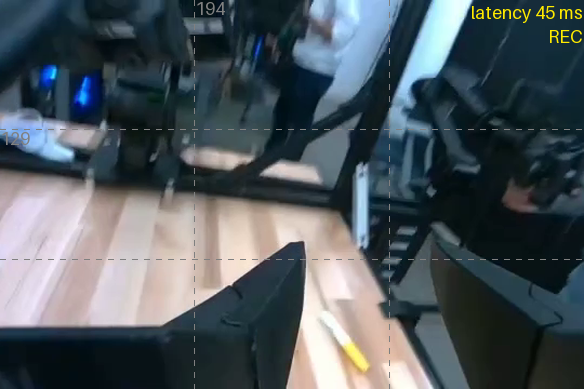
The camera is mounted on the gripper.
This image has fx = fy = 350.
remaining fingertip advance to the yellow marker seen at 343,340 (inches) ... 9.1
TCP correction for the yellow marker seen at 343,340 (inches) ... left: 0.3; down: 9.6
